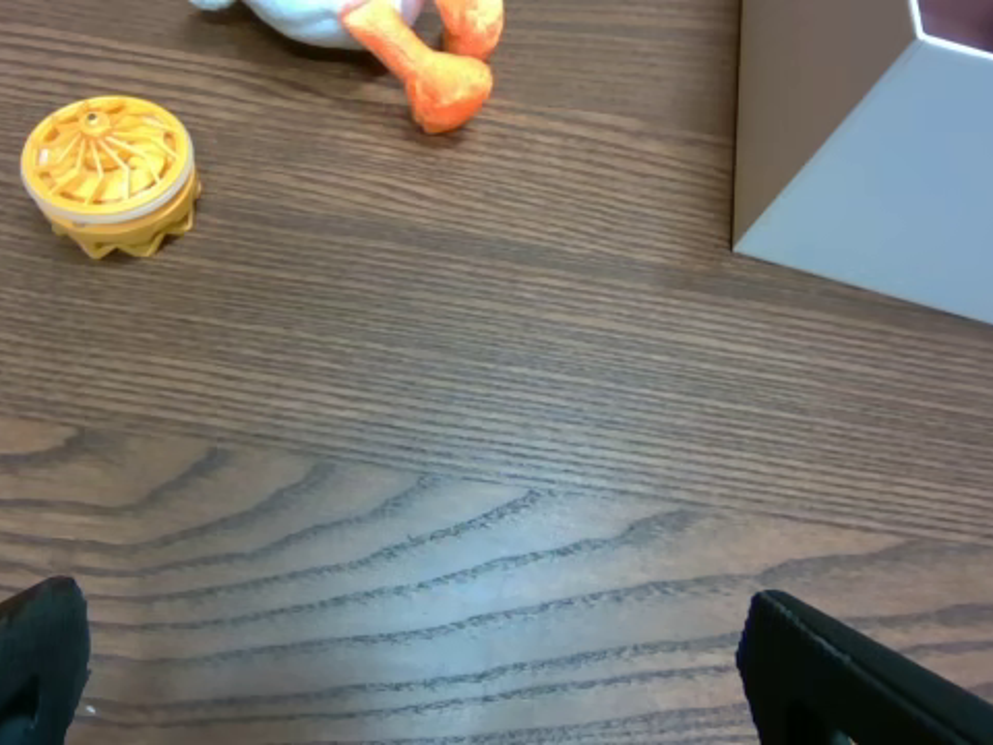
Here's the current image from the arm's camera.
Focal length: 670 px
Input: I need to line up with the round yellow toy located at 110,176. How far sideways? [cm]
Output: Something like 9.3 centimetres left.
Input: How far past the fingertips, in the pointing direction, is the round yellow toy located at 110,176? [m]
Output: The round yellow toy located at 110,176: 0.136 metres.
